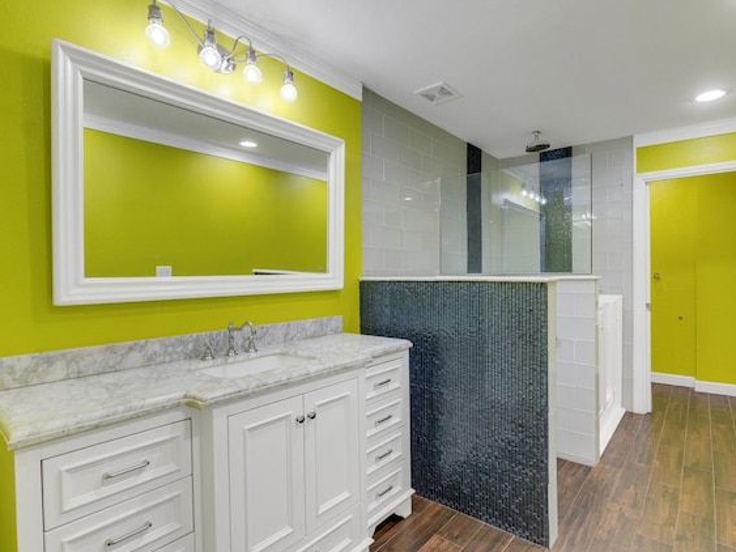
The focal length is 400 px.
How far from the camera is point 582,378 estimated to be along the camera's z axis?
2.52 meters

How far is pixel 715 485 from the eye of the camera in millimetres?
2225

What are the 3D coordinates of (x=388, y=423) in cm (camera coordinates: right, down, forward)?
(11, 74, 201)

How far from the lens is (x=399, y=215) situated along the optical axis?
2.93 metres

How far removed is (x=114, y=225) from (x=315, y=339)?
1087 millimetres

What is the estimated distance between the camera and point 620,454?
8.71ft

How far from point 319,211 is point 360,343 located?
80 cm

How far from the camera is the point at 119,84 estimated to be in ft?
5.04

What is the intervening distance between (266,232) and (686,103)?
3.02 meters

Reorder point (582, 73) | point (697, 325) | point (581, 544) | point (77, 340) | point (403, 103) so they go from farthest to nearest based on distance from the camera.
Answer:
1. point (697, 325)
2. point (403, 103)
3. point (582, 73)
4. point (581, 544)
5. point (77, 340)

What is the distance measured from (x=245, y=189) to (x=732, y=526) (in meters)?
2.90

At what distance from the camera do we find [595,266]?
363 centimetres

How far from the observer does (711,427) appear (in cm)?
306

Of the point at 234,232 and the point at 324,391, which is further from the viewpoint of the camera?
the point at 234,232

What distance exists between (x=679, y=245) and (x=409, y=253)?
3250 millimetres

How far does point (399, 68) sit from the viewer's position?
2.32 m

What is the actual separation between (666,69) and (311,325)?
2.53 meters

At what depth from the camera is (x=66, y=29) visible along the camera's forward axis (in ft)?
4.73

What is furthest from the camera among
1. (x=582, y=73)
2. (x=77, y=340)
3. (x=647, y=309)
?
(x=647, y=309)

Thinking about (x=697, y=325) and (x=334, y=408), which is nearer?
(x=334, y=408)

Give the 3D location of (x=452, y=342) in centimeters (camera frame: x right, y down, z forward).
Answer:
(45, 35, 207)

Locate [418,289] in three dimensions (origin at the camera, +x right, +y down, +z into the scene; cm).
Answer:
(29, 8, 220)

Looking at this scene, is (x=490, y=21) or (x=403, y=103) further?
(x=403, y=103)
